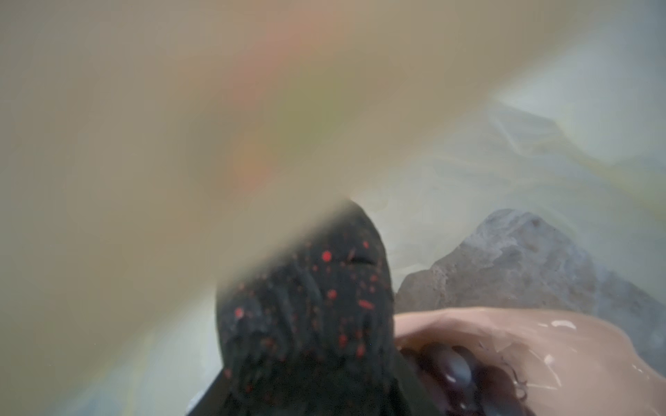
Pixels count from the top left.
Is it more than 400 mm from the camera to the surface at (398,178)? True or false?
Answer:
False.
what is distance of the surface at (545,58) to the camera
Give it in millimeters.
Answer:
Around 169 mm.
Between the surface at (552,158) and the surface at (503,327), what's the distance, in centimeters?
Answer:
Around 12.0 cm.
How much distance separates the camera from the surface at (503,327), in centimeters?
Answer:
Around 14.4 cm.
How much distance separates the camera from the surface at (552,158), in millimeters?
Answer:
Around 169 mm.
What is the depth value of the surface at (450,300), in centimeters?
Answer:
Around 19.0 cm.
